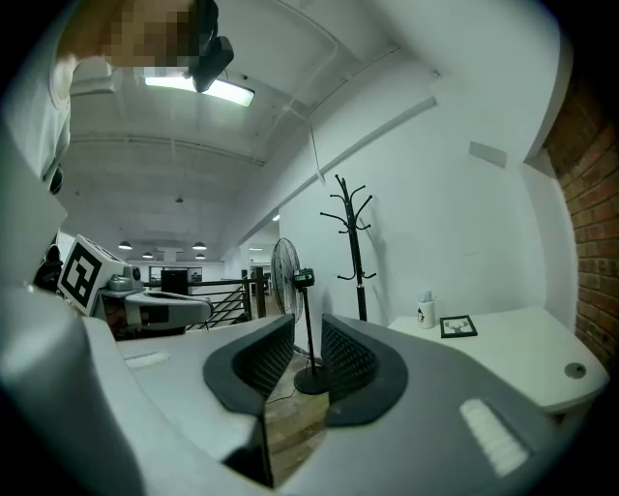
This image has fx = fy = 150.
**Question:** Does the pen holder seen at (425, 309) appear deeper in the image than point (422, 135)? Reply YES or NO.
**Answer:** NO.

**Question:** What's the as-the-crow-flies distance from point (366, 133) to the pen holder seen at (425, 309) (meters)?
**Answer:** 1.377 metres.

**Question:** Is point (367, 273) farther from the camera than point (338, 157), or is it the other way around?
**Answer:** Point (338, 157).

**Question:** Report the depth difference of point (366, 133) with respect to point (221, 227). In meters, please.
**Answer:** -4.239 metres.

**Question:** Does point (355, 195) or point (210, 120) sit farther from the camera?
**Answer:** Point (210, 120).

